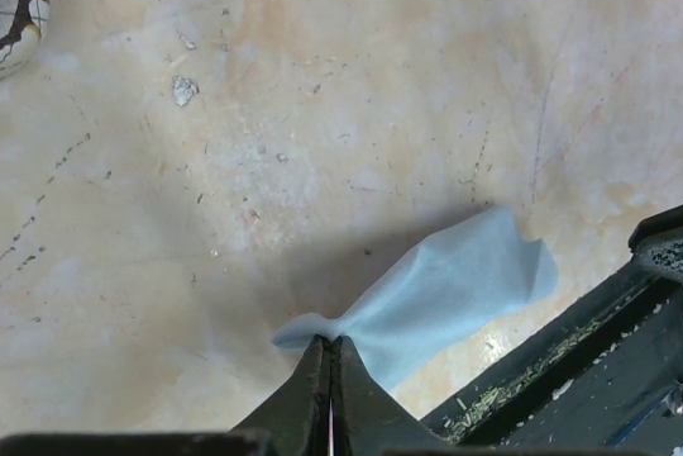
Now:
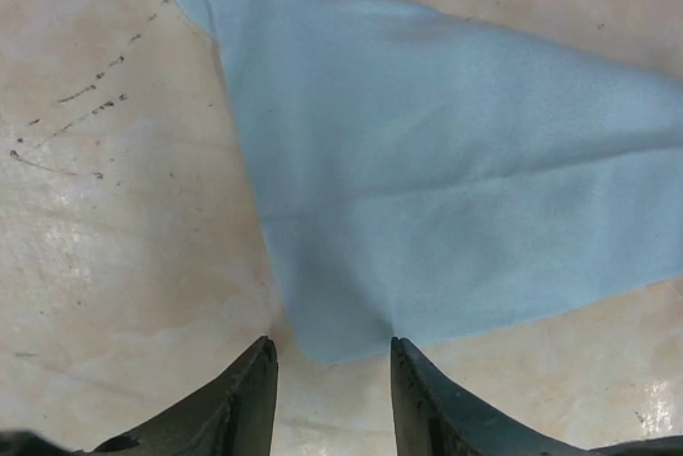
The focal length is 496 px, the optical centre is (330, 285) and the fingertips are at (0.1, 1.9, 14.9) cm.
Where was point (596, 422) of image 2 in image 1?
[466, 363]
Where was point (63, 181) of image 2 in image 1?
[5, 336]
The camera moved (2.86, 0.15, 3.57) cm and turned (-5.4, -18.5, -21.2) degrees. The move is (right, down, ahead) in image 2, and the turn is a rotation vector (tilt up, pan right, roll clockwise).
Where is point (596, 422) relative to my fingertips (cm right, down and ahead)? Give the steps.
In image 1: (466, 363)
Lens distortion: small
Without the rotation = (466, 363) rotated by (5.4, 18.5, 21.2) degrees = (618, 405)
Disparity in x = 618 - 596 = 22 px
Pixels from centre = 618 - 330 = 288 px
Depth = (focal length * move right - pixels from centre * move ahead) / disparity = (496 * 2.86 - 288 * 3.57) / 22 = (1418.56 - 1028.16) / 22 = 390.4 / 22 = 17.7 cm
Right of the camera = (x - centre x) * depth / focal length = (596 - 330) * 17.7 / 496 = 9.5 cm
Down from the camera = (y - centre y) * depth / focal length = (422 - 285) * 17.7 / 496 = 4.9 cm
Offset = (right, down, depth) - fingertips = (9.5, 4.9, 17.7) - (0.1, 1.9, 14.9) = (9.4, 3.0, 2.8) cm
Between the fingers? no
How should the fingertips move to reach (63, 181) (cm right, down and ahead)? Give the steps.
In image 1: (5, 336)
Lens distortion: small
Without the rotation = (5, 336) rotated by (5.4, 18.5, 21.2) degrees = (207, 208)
Disparity in x = 207 - 63 = 144 px
Pixels from centre = 207 - 330 = -123 px
Depth = (focal length * move right - pixels from centre * move ahead) / disparity = (496 * 2.86 - (-123) * 3.57) / 144 = (1418.56 - (-439.11)) / 144 = 1857.67 / 144 = 12.9 cm
Right of the camera = (x - centre x) * depth / focal length = (63 - 330) * 12.9 / 496 = -6.9 cm
Down from the camera = (y - centre y) * depth / focal length = (181 - 285) * 12.9 / 496 = -2.7 cm
Offset = (right, down, depth) - fingertips = (-6.9, -2.7, 12.9) - (0.1, 1.9, 14.9) = (-7.0, -4.6, -2.0) cm
Between the fingers? no
